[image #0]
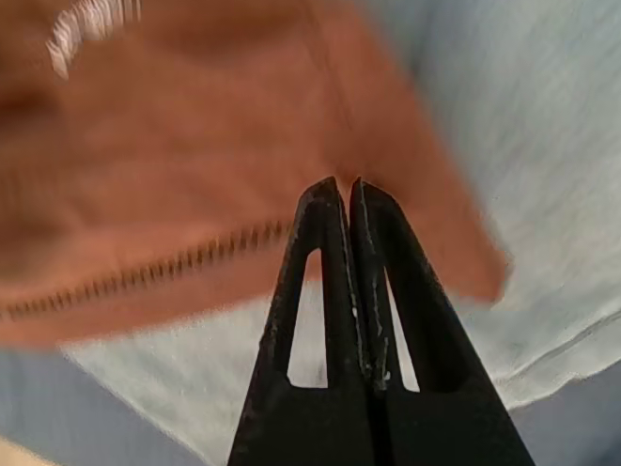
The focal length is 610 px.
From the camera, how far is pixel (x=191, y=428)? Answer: around 23.1 cm
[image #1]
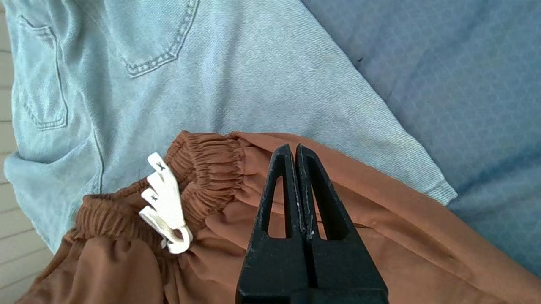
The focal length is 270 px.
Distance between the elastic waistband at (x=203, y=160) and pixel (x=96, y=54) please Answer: around 23.0 cm
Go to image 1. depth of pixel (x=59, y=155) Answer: around 36.9 cm
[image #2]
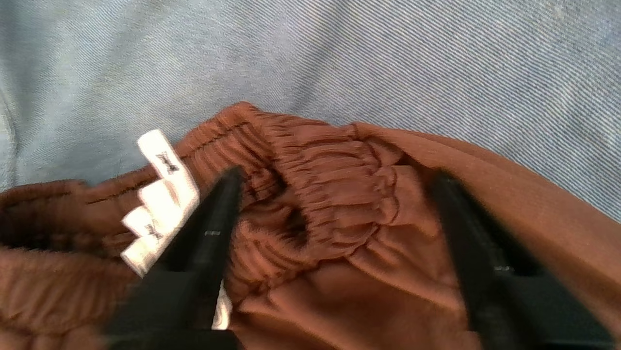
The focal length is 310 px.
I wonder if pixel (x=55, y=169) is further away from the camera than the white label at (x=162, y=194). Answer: yes
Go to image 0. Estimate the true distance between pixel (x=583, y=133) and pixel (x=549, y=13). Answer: around 3.2 cm
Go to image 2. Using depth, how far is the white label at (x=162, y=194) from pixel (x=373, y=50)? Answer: around 11.1 cm
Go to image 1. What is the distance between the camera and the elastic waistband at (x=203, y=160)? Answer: around 21.6 cm
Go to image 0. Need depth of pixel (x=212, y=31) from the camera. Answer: around 14.6 cm
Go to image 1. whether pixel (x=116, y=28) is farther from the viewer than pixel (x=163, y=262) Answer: yes
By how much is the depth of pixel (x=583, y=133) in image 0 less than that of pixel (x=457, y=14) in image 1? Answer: 2.8 cm
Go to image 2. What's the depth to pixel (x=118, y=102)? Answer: around 17.6 cm
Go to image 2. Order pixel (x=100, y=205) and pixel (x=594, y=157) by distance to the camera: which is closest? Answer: pixel (x=594, y=157)
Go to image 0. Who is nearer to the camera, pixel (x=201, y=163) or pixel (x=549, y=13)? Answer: pixel (x=549, y=13)
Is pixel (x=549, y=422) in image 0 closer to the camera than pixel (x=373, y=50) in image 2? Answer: no
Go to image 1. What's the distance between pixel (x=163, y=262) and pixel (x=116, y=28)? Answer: around 26.6 cm
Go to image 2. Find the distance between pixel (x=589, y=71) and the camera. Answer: around 12.0 cm
